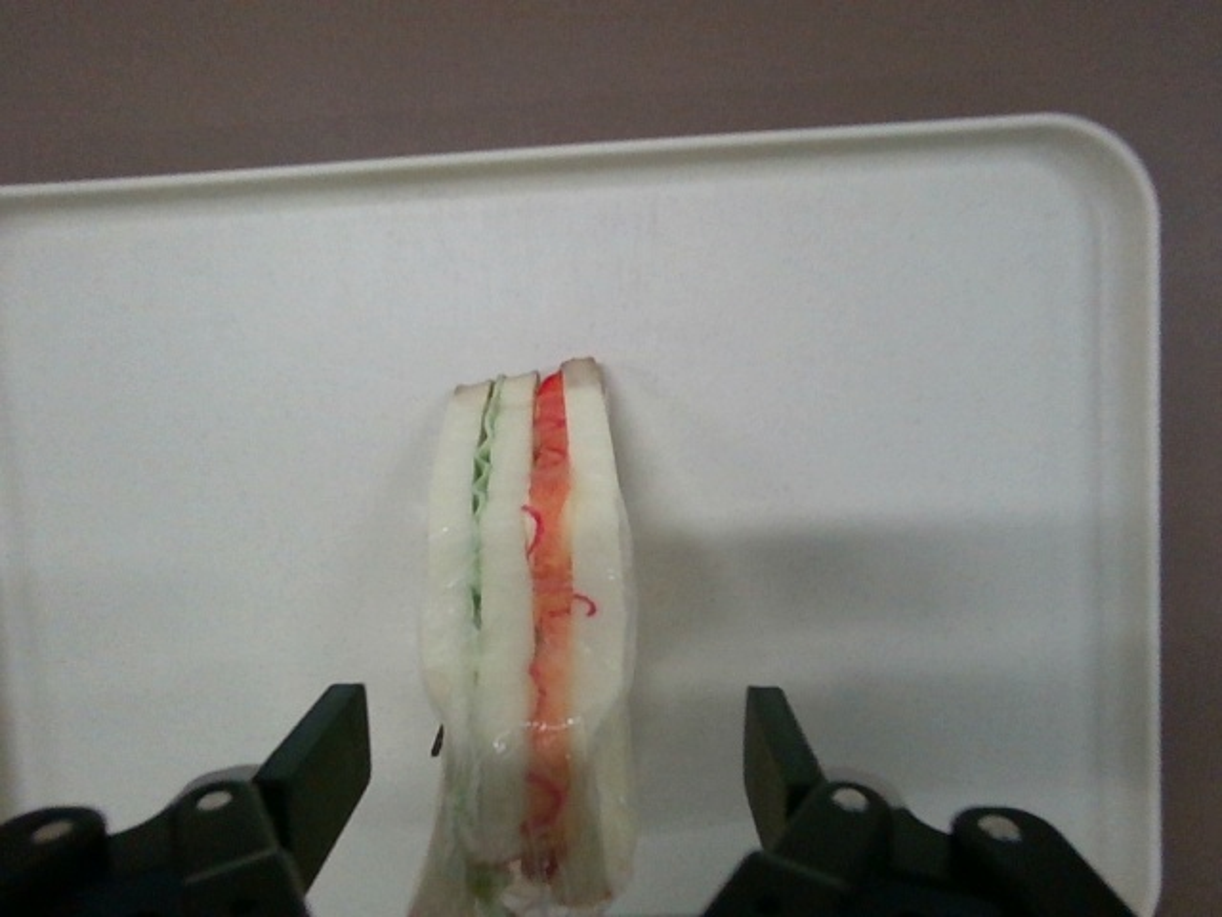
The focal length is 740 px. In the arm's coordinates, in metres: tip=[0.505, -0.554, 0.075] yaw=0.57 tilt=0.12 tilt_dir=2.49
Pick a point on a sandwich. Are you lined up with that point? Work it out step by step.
Sandwich: at (526, 650)
Spot straight below the gripper: (561, 705)
Error right in the picture ≈ -0.008 m
Error up in the picture ≈ 0.012 m
Picture right, in the arm's axes = (cos(yaw), sin(yaw)) = (cos(0.57), sin(0.57)) = (0.842, 0.540)
Picture up, in the arm's axes = (-sin(yaw), cos(yaw)) = (-0.540, 0.842)
Move = error right × picture right + error up × picture up = -0.008 × (0.842, 0.540) + 0.012 × (-0.540, 0.842) = (-0.013, 0.006) m
Goal = tip + move = (0.505, -0.554) + (-0.013, 0.006) = (0.492, -0.548) m
Distance to move = √((-0.013)² + 0.006²) = 0.014 m
Lined up (within 0.02 m)? 0.014 < 0.02, so yes
